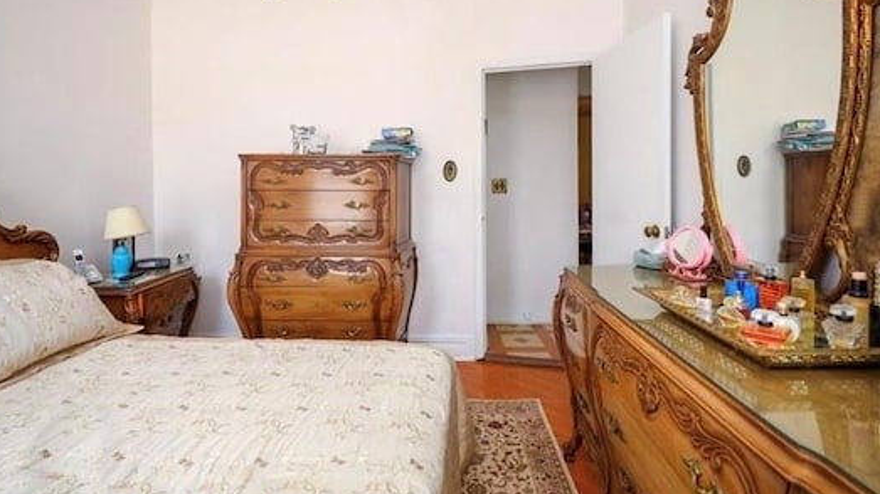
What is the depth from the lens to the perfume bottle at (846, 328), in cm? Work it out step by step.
Opposite edges: (843, 302), (843, 349)
Actual size across the view ~ 9.4 cm
Apparent size = 349 - 302 = 47 px
Focal length ~ 470 px
Depth = focal length * actual size / apparent size = 470 * 9.4 / 47 = 94.0 cm
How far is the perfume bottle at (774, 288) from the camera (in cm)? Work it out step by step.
Opposite edges: (774, 263), (774, 309)
Actual size across the view ~ 11.3 cm
Apparent size = 309 - 263 = 46 px
Depth = focal length * actual size / apparent size = 470 * 11.3 / 46 = 115.5 cm
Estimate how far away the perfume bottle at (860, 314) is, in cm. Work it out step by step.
Opposite edges: (853, 271), (861, 348)
Actual size across the view ~ 15.5 cm
Apparent size = sqrt((861 - 853)**2 + (348 - 271)**2) = 77 px
Depth = focal length * actual size / apparent size = 470 * 15.5 / 77 = 94.6 cm
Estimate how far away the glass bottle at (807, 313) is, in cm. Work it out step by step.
Opposite edges: (803, 271), (803, 347)
Actual size across the view ~ 17.5 cm
Apparent size = 347 - 271 = 76 px
Depth = focal length * actual size / apparent size = 470 * 17.5 / 76 = 108.2 cm
